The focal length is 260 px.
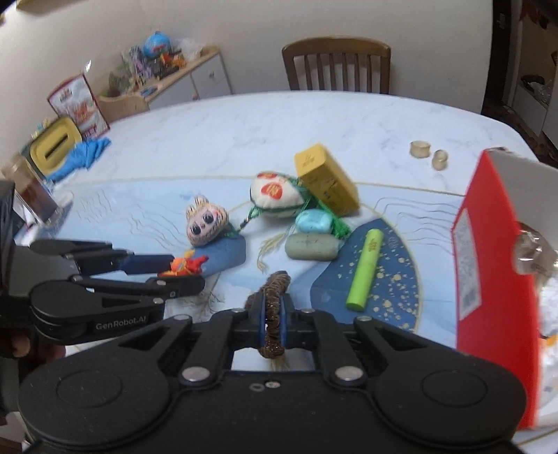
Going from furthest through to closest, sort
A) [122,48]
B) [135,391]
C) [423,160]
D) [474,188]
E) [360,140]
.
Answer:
[122,48]
[360,140]
[423,160]
[474,188]
[135,391]

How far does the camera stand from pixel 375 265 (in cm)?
22.4

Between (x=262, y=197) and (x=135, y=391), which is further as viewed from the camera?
(x=262, y=197)

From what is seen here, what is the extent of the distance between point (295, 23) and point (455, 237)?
111.3 centimetres

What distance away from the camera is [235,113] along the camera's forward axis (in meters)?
0.496

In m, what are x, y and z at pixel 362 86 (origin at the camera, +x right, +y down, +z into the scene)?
(0.390, -0.675, 0.962)

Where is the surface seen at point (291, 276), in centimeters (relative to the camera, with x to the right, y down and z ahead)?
(1.6, 3.6, 24.9)

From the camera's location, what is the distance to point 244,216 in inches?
12.16

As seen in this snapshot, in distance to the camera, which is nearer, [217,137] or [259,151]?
[259,151]

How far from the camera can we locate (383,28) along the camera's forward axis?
751mm

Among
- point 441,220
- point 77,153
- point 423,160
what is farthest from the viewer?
point 77,153

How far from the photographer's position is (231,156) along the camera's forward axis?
0.395 metres

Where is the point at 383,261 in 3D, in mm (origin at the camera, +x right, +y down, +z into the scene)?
(107, 22, 239)

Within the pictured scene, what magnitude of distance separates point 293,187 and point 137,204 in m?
0.258

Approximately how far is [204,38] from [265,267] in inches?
49.43

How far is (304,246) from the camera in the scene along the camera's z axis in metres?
0.249

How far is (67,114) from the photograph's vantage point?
53.7cm

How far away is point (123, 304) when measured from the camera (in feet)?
0.432

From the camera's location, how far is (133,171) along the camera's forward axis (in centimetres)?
44.2

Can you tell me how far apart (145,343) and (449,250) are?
275mm

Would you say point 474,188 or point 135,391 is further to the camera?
point 474,188

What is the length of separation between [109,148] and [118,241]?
40.3 centimetres

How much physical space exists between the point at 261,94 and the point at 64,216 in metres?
0.517
